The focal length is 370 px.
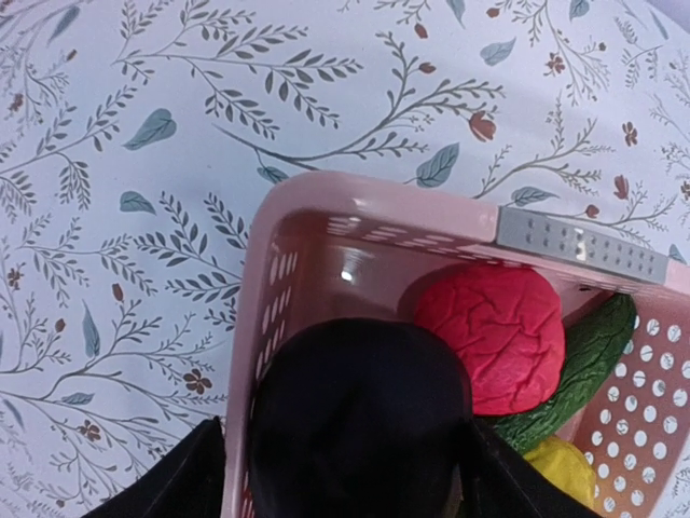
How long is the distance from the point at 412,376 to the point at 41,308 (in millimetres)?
214

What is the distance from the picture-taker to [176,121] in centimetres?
16.8

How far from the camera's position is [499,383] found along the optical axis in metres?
0.119

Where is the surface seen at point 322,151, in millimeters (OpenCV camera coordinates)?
(-9, -50, 173)

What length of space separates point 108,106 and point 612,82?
31.2 cm

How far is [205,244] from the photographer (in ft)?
0.565

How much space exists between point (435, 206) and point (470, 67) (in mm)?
129

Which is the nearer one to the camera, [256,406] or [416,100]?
[256,406]

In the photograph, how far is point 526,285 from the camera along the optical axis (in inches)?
4.95

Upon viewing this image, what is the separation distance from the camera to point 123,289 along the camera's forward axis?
17.1 cm

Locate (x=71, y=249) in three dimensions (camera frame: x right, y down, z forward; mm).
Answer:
(-151, -2, 168)

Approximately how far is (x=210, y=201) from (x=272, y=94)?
0.202 ft

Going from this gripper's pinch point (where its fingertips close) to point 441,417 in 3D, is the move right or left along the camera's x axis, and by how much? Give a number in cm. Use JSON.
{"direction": "right", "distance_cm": 2.5}

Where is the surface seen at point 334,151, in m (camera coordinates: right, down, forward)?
(-0.003, -0.050, 0.173)

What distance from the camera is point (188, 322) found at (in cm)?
17.4

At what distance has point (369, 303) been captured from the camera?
0.175 m

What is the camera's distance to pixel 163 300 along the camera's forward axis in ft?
0.566

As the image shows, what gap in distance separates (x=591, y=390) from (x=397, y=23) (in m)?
0.216

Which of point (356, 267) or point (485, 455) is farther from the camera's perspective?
point (356, 267)

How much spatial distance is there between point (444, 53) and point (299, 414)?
0.185 meters

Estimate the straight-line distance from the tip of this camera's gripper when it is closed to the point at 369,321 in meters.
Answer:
0.035

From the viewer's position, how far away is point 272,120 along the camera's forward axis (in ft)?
0.561

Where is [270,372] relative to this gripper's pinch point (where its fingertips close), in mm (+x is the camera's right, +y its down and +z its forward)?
(-19, -20, 0)

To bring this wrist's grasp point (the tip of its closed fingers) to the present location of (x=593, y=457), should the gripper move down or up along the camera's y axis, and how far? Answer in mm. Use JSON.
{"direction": "down", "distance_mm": 71}

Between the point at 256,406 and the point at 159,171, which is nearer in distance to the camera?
the point at 256,406
